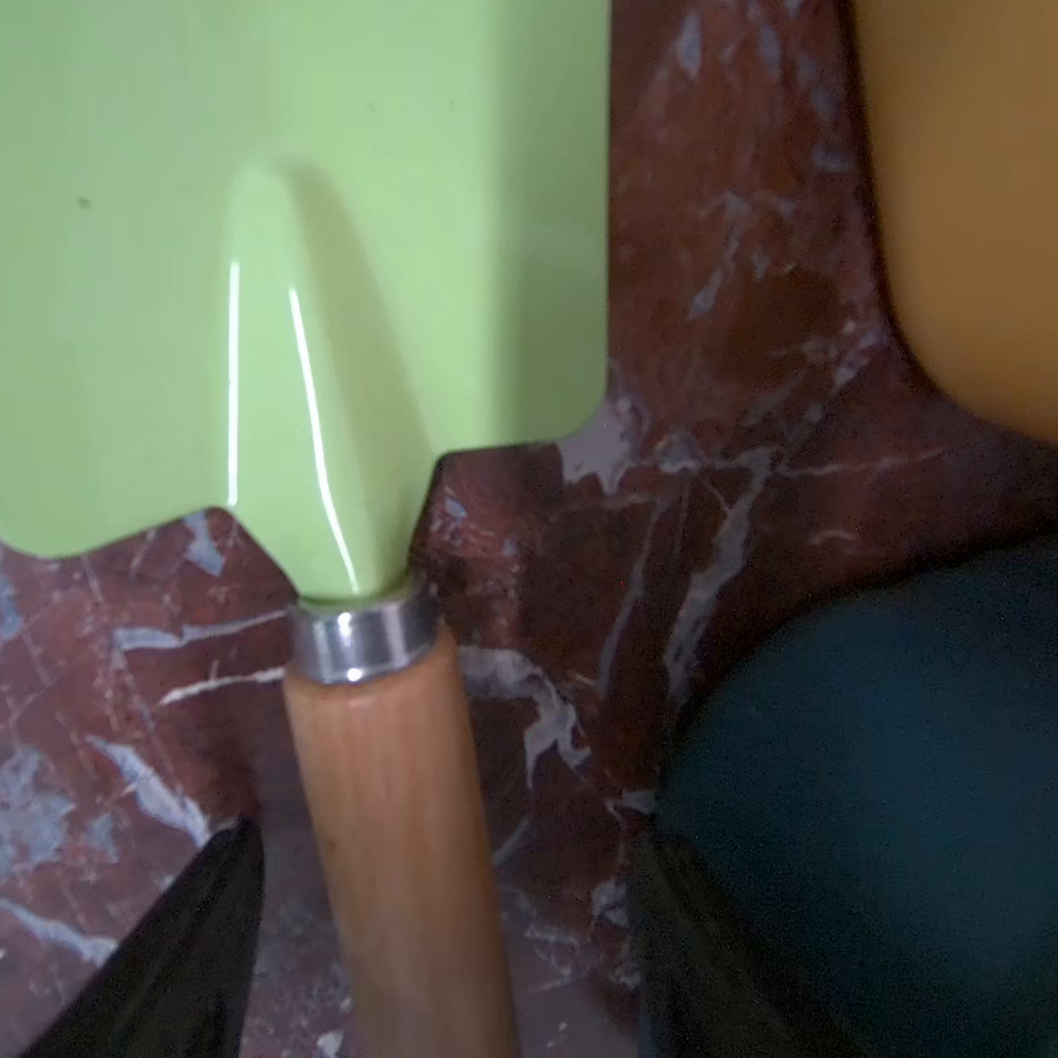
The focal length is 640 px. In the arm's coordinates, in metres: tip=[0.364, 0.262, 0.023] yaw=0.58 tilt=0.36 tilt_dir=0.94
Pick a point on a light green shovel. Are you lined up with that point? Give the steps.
Light green shovel: at (225, 154)
Going straight down, the gripper lands at: (446, 857)
Gap right in the picture ≈ -0.022 m
Gap up in the picture ≈ 0.087 m
Picture right, in the arm's axes = (cos(yaw), sin(yaw)) = (cos(0.58), sin(0.58)) = (0.836, 0.548)
Picture up, in the arm's axes = (-sin(yaw), cos(yaw)) = (-0.548, 0.836)
Move = gap right × picture right + gap up × picture up = -0.022 × (0.836, 0.548) + 0.087 × (-0.548, 0.836) = (-0.066, 0.061) m
Goal = tip + move = (0.364, 0.262) + (-0.066, 0.061) = (0.298, 0.323) m
Distance to move = √((-0.066)² + 0.061²) = 0.090 m
Lined up (within 0.02 m)? 0.090 ≥ 0.02, so no
